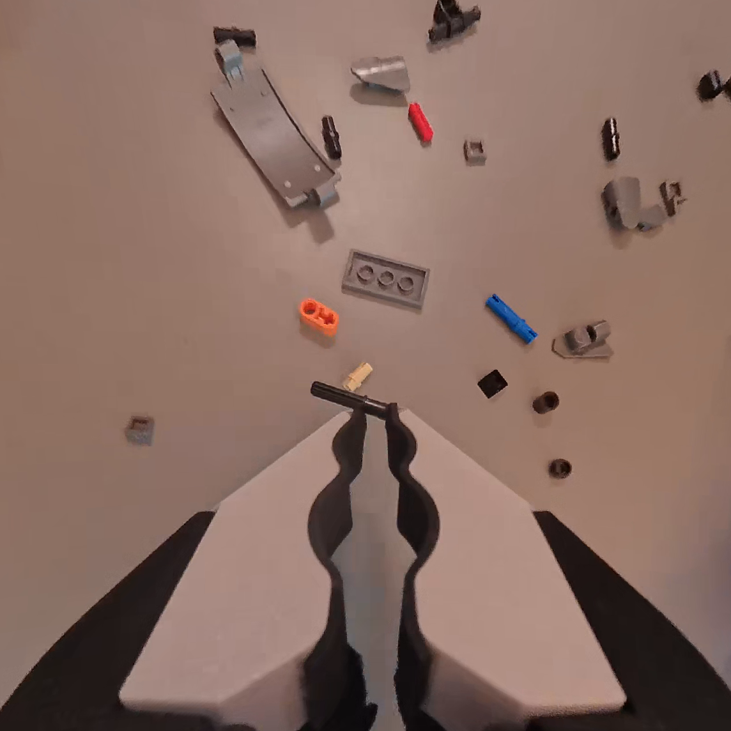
Question: What is the distance between the camera and pixel 629,109?
Answer: Roughly 24.8 cm from the viewpoint.

Question: Estimate how far from the lens pixel 390,701 is.
Answer: Estimated at 16.1 cm.

Question: Give me the range from the camera to pixel 723,282.
Answer: It's roughly 22.6 cm from the lens.

Question: closest to cam between pixel 532,223 and pixel 717,726?
Answer: Should be pixel 717,726.

Question: What's the length of the vector from pixel 717,726 to pixel 723,282?
Answer: My estimate is 21.8 cm.

Question: How far into the scene is pixel 27,55, counting from the camera?
Answer: Estimated at 22.6 cm.

